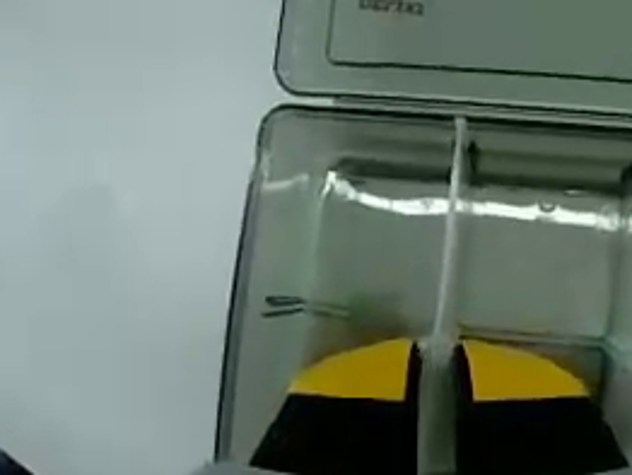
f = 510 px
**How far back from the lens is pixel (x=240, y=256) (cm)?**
14.1 cm

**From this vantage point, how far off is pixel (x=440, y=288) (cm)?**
16.2 cm

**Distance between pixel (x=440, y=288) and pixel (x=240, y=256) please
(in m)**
0.065 m

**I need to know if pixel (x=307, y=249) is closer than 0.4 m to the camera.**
yes

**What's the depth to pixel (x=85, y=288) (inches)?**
8.8 in

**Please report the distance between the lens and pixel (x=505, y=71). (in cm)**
12.7 cm

